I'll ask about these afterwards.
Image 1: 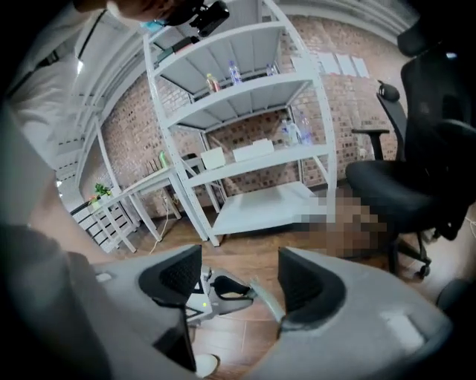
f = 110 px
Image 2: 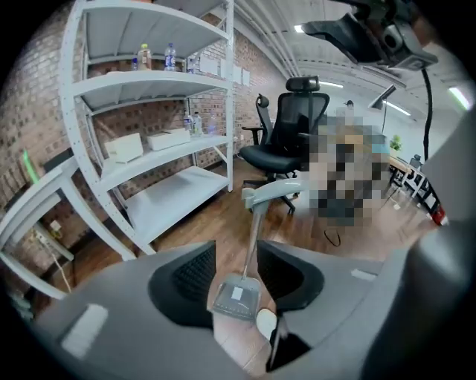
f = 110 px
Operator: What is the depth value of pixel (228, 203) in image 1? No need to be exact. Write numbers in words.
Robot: one hundred twenty centimetres
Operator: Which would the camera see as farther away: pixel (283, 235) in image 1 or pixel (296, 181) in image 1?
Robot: pixel (296, 181) in image 1
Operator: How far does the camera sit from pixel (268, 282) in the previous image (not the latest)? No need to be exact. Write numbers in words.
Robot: fifty-one centimetres
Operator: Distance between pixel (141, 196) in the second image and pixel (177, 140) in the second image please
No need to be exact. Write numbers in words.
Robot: sixty-seven centimetres
